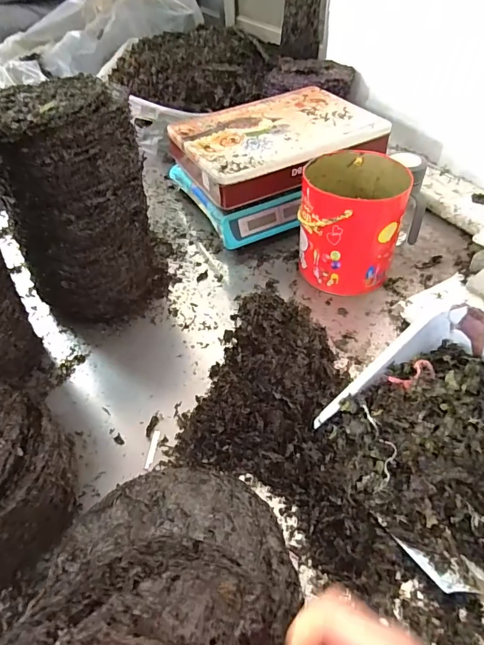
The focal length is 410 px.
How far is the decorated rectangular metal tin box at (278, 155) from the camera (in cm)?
84.4
